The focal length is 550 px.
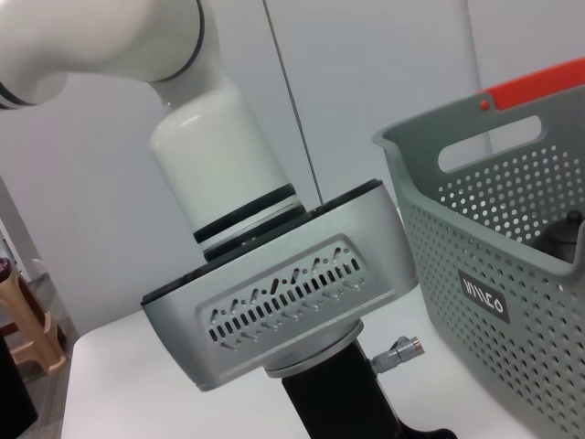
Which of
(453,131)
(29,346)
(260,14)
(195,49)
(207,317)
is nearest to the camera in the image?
(207,317)

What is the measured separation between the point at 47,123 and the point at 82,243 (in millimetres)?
165

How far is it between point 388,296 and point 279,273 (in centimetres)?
5.0

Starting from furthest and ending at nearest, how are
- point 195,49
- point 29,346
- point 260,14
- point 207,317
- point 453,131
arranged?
1. point 29,346
2. point 260,14
3. point 453,131
4. point 195,49
5. point 207,317

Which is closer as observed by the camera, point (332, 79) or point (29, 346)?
point (332, 79)

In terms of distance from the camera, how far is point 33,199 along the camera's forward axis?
72.4 centimetres

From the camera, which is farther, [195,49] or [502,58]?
[502,58]

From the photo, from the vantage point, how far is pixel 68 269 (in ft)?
2.495

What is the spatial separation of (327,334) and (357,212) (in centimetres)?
5.8

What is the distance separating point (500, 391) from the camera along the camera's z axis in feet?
1.328

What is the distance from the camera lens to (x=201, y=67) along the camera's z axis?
281 mm

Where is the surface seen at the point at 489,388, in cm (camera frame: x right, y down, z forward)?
(14.5, 12.5, 42.4)

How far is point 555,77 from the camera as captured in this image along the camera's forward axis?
0.537 meters

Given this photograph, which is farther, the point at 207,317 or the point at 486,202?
the point at 486,202

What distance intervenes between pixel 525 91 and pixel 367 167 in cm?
31.5

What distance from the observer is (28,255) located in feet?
9.036

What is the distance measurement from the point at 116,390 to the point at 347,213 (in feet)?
1.481

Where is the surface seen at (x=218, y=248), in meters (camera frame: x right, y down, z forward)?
(-0.038, 0.012, 0.265)

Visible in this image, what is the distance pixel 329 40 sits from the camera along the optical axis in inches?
29.23

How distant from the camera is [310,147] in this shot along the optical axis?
31.15 inches

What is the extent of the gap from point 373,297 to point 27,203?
0.614 metres

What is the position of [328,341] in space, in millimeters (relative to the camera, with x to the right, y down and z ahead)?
(14, 54, 254)

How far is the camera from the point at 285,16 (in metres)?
0.717
